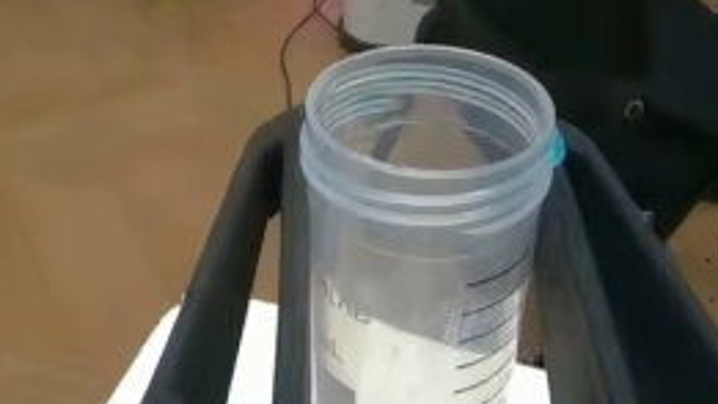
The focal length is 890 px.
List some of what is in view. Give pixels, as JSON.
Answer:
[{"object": "clear test tube", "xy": [422, 347]}]

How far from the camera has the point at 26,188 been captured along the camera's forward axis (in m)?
1.586

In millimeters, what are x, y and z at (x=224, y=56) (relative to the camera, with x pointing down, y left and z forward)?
(-325, 300, 1966)

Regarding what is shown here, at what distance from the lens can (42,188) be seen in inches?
62.49

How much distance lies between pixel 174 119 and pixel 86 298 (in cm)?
49.9

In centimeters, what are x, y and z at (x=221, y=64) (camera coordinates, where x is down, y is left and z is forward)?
(-30.2, 30.1, 193.4)

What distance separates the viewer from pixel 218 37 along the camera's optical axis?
2.019 metres

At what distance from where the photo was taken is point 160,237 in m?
1.495

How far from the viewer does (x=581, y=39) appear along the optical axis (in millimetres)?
878

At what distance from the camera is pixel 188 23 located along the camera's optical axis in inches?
81.53

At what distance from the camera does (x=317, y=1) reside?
2.178 meters

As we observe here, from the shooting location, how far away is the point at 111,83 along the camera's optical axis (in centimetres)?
185.7
